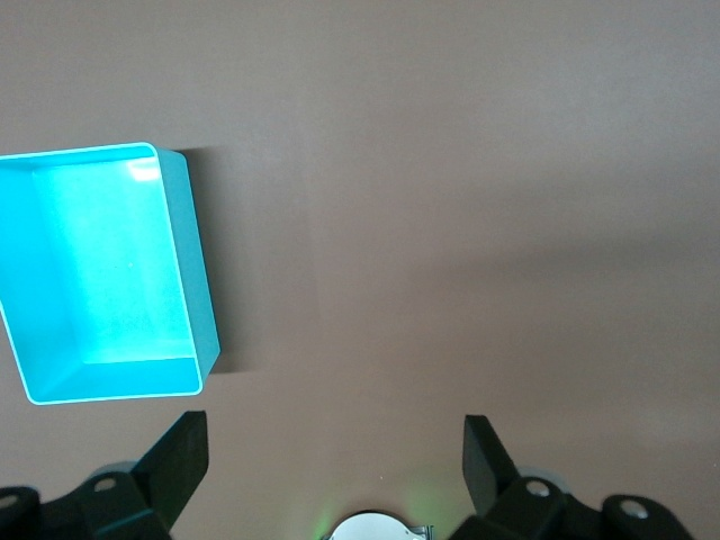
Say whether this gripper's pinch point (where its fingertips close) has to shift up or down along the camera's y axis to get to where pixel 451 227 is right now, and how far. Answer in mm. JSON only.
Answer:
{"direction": "up", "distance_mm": 128}

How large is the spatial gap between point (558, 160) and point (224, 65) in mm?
461

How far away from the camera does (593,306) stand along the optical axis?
637 millimetres

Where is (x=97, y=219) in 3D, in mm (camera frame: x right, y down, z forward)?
(-381, -79, 620)

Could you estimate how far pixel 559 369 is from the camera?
663 millimetres

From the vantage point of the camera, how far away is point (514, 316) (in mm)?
643

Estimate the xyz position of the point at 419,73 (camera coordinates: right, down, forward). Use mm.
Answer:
(72, -261, 563)

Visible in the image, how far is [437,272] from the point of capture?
0.629 meters

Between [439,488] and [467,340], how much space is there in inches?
10.54

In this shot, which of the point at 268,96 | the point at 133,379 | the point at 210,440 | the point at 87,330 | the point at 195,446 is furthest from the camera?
the point at 210,440

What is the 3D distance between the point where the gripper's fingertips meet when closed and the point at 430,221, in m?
0.478

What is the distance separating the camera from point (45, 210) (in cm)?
61.8

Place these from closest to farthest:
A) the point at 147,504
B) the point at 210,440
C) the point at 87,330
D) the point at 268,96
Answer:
1. the point at 147,504
2. the point at 268,96
3. the point at 87,330
4. the point at 210,440

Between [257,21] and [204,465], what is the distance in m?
0.564

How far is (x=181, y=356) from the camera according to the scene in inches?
26.37

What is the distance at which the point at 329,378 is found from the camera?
2.211ft

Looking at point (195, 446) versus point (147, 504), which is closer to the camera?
point (147, 504)

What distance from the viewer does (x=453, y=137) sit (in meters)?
0.582

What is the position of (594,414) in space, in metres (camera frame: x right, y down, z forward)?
(0.363, 0.220, 0.681)

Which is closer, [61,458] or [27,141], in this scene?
[27,141]

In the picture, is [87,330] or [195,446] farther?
[87,330]

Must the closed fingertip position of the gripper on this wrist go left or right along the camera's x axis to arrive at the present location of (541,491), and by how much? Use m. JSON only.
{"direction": "right", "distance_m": 0.053}

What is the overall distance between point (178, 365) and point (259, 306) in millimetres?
151

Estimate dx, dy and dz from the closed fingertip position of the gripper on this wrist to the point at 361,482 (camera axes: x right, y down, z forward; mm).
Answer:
(7, 282, 556)

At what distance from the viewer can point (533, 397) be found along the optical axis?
676mm

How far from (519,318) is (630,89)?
338 mm

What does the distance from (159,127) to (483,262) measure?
0.484 meters
